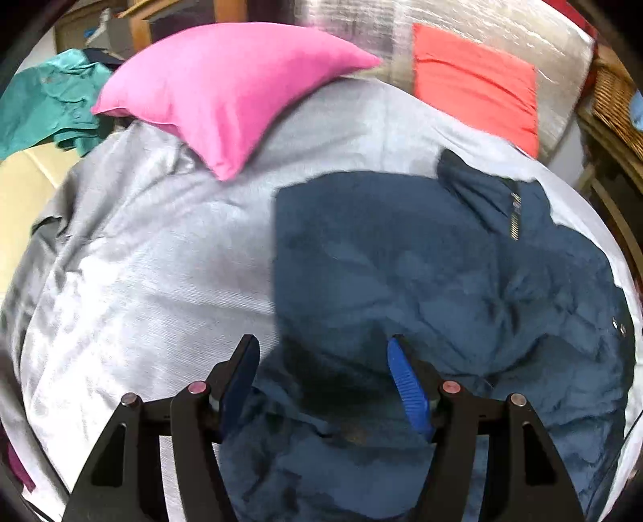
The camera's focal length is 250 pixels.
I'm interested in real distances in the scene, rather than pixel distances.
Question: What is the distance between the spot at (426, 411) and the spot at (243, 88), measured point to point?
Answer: Around 315 mm.

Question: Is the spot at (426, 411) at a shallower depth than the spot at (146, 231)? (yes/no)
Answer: Yes.

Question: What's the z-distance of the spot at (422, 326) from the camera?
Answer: Around 141 mm.

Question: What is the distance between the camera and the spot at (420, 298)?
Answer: Around 146 mm.

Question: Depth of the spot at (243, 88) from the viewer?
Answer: Around 208 mm.

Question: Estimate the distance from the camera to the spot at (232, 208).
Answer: Around 248 mm.

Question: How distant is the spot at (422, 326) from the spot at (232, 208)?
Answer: Around 217 mm.

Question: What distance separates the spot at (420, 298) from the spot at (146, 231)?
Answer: Around 296 mm.

